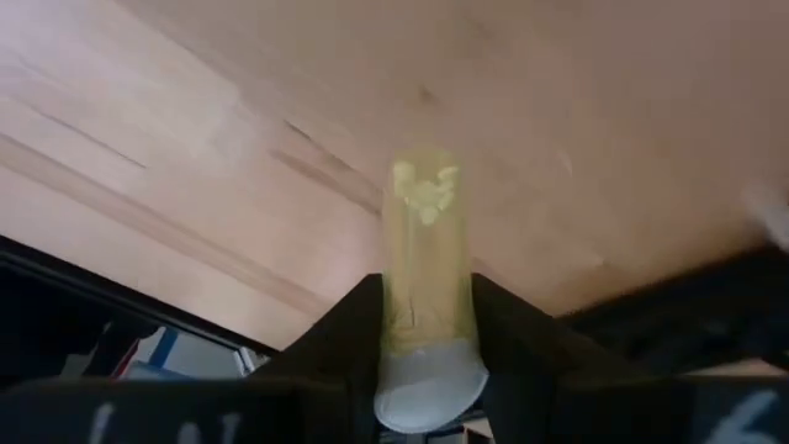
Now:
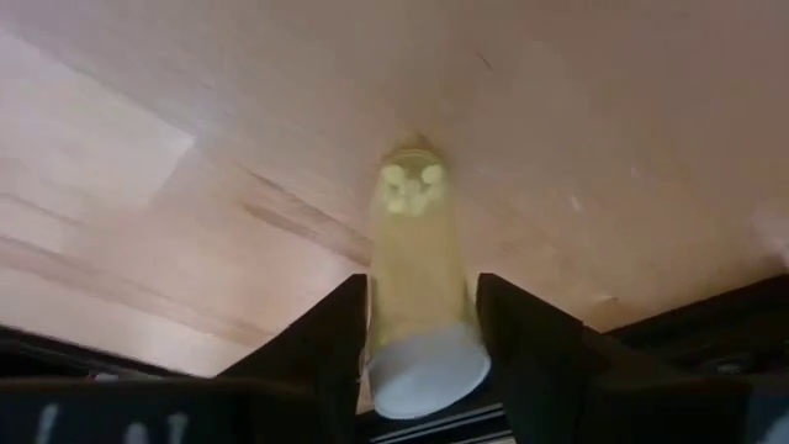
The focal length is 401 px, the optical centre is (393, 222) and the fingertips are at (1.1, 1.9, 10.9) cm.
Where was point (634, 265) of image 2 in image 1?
[619, 226]
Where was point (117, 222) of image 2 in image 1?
[175, 166]
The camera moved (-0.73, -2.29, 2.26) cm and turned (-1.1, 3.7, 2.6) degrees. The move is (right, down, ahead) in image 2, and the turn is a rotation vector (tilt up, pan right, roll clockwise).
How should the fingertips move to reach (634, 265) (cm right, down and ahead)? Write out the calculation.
Same point in image 1: (619, 226)
Lens distortion: small
With the camera's turn undone = (619, 226) rotated by (1.1, -3.7, -2.6) degrees = (586, 209)
Disparity in y = 209 - 265 = -56 px
Pixels from centre = 209 - 222 = -13 px
Depth = (focal length · move down - pixels from centre · move ahead) / disparity = (401 · (-2.29) - (-13) · 2.26) / (-56) = (-918.29 - (-29.38)) / (-56) = -888.91 / (-56) = 15.9 cm
Right of the camera = (x - centre x) · depth / focal length = (634 - 393) · 15.9 / 401 = 9.6 cm
Down from the camera = (y - centre y) · depth / focal length = (265 - 222) · 15.9 / 401 = 1.7 cm
From the fingertips = (right, down, depth) - fingertips = (9.6, 1.7, 15.9) - (1.1, 1.9, 10.9) = (8.5, -0.2, 5.0) cm
Between the fingers? no
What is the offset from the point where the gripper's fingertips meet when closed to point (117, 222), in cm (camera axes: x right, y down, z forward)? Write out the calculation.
Same point in image 1: (175, 166)
Lens distortion: small
With the camera's turn undone = (175, 166) rotated by (1.1, -3.7, -2.6) degrees = (137, 167)
Disparity in y = 167 - 222 = -55 px
Pixels from centre = 167 - 222 = -55 px
Depth = (focal length · move down - pixels from centre · move ahead) / disparity = (401 · (-2.29) - (-55) · 2.26) / (-55) = (-918.29 - (-124.3)) / (-55) = -793.99 / (-55) = 14.4 cm
Right of the camera = (x - centre x) · depth / focal length = (117 - 393) · 14.4 / 401 = -9.9 cm
Down from the camera = (y - centre y) · depth / focal length = (222 - 222) · 14.4 / 401 = 0.0 cm
From the fingertips = (right, down, depth) - fingertips = (-9.9, 0.0, 14.4) - (1.1, 1.9, 10.9) = (-11.0, -1.9, 3.5) cm
Between the fingers? no
